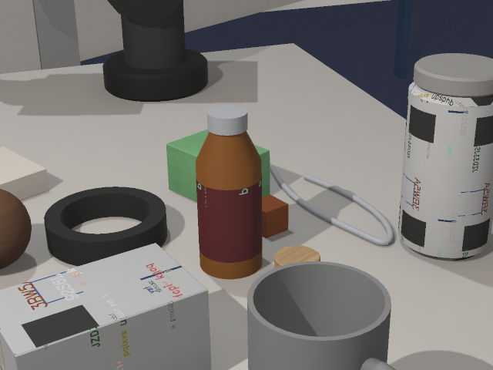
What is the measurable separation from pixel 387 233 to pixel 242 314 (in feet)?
0.55

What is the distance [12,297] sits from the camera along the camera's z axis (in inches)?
19.27

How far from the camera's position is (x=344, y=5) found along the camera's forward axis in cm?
545.3

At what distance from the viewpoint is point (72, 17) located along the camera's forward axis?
2.05 m

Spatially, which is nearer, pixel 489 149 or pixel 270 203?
pixel 489 149

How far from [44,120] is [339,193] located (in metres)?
0.39

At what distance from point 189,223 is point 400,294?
20.4cm

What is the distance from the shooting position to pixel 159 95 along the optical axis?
1.01 meters

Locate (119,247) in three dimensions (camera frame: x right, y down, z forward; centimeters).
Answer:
(-10.1, 5.0, 64.8)

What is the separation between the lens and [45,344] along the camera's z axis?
446mm

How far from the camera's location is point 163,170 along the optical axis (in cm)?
82.4

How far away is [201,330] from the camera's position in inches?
19.81

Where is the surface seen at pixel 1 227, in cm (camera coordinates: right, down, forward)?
(-18.6, 3.3, 61.7)

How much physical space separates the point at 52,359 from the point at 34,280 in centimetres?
7.1

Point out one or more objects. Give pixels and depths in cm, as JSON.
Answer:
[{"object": "cube", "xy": [273, 216], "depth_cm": 68.9}]

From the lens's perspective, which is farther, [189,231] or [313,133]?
[313,133]

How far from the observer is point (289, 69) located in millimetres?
1130

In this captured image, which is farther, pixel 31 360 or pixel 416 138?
pixel 416 138
